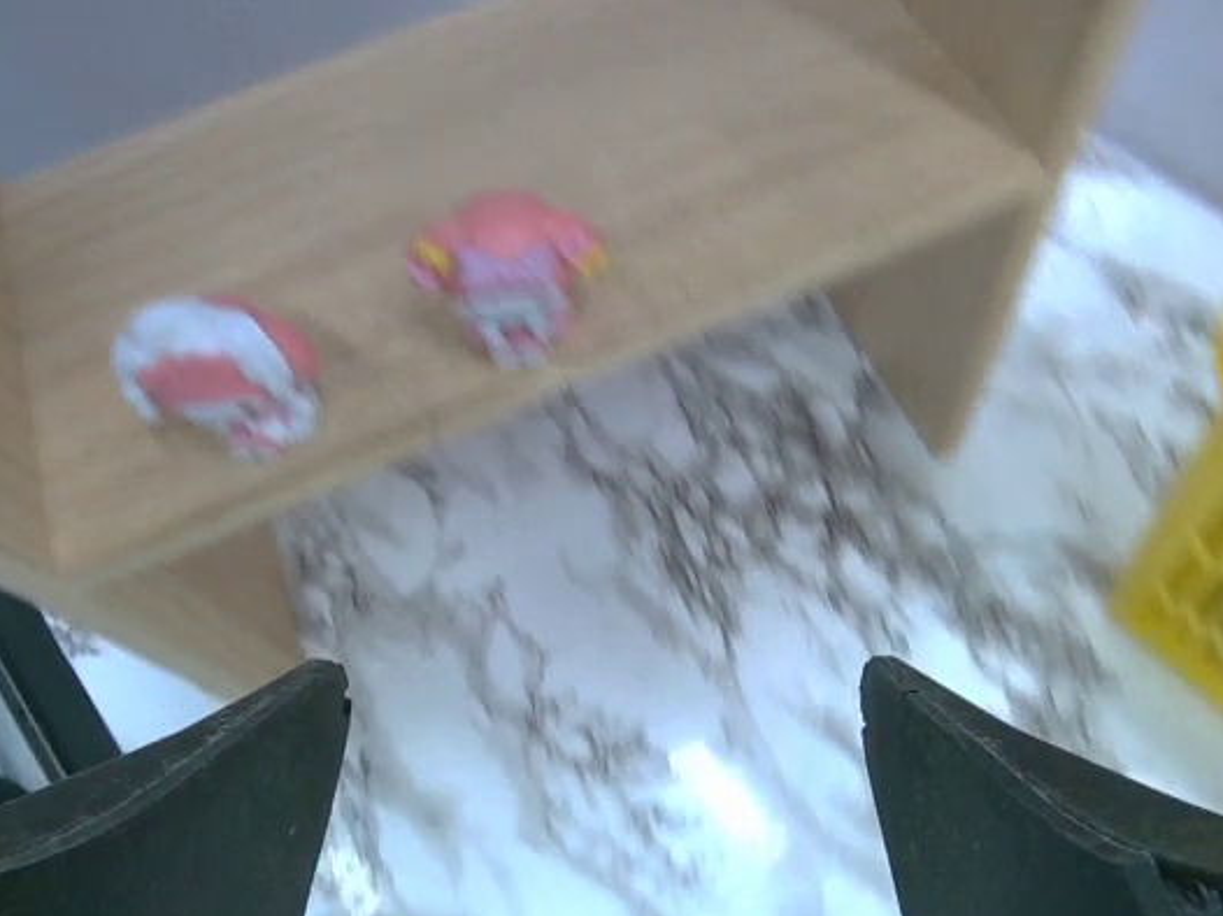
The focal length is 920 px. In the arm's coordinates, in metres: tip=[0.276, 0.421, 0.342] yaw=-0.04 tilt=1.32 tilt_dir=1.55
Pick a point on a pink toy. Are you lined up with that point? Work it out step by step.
Pink toy: pixel (508, 266)
Spot straight below the gripper: (695, 893)
Gap right in the image ≈ -0.036 m
Gap up in the image ≈ 0.148 m
Image right, in the arm's axes = (cos(yaw), sin(yaw)) = (cos(-0.04), sin(-0.04)) = (0.999, -0.040)
Image up, in the arm's axes = (-sin(yaw), cos(yaw)) = (0.040, 0.999)
Move = gap right × image right + gap up × image up = -0.036 × (0.999, -0.040) + 0.148 × (0.040, 0.999) = (-0.030, 0.149) m
New position = tip + move = (0.276, 0.421) + (-0.030, 0.149) = (0.246, 0.570) m
Distance to move = √((-0.030)² + 0.149²) = 0.152 m
Lined up (within 0.02 m)? 0.152 ≥ 0.02, so no
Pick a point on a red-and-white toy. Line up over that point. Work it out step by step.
Red-and-white toy: pixel (219, 373)
Spot straight below the gripper: (695, 893)
Gap right in the image ≈ -0.122 m
Gap up in the image ≈ 0.120 m
Image right, in the arm's axes = (cos(yaw), sin(yaw)) = (cos(-0.04), sin(-0.04)) = (0.999, -0.040)
Image up, in the arm's axes = (-sin(yaw), cos(yaw)) = (0.040, 0.999)
Move = gap right × image right + gap up × image up = -0.122 × (0.999, -0.040) + 0.120 × (0.040, 0.999) = (-0.117, 0.125) m
New position = tip + move = (0.276, 0.421) + (-0.117, 0.125) = (0.159, 0.546) m
Distance to move = √((-0.117)² + 0.125²) = 0.171 m
Lined up to begin with (within 0.02 m)? 0.171 ≥ 0.02, so no
